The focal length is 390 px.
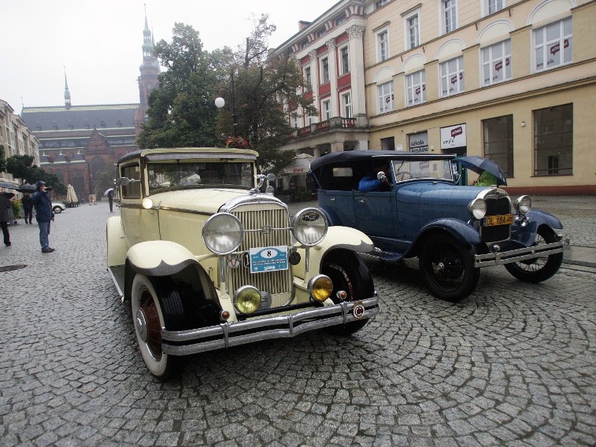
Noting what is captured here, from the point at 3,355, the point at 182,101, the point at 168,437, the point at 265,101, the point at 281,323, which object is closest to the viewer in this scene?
the point at 168,437

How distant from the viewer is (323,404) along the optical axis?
264 cm

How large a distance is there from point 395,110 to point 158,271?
81.9 feet

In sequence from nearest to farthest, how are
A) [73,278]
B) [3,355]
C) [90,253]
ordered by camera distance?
[3,355] < [73,278] < [90,253]

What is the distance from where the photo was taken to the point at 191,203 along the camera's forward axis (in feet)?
12.2

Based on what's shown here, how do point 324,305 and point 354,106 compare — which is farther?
point 354,106

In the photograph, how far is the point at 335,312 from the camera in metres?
3.01

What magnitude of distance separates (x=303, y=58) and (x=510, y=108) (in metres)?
18.1

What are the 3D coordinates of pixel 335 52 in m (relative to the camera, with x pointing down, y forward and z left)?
(-12.42, 28.49, -2.68)

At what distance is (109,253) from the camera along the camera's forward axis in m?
5.79

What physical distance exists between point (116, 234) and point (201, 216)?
3.19 m

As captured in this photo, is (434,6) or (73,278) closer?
(73,278)

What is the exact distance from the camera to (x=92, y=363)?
337cm

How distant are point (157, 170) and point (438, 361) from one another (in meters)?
3.53

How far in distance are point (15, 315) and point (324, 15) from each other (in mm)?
29053

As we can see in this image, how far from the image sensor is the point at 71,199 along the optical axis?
159 ft

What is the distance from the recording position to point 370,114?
90.2 feet

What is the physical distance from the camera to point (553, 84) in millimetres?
17367

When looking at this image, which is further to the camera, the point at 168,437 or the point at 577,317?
the point at 577,317

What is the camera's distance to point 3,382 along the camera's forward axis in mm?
3075

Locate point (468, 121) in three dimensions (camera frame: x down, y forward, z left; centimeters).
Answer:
(-546, 2114, -914)

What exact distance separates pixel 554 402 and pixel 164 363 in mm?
2680

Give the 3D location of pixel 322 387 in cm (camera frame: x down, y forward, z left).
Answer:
(119, 285, -18)
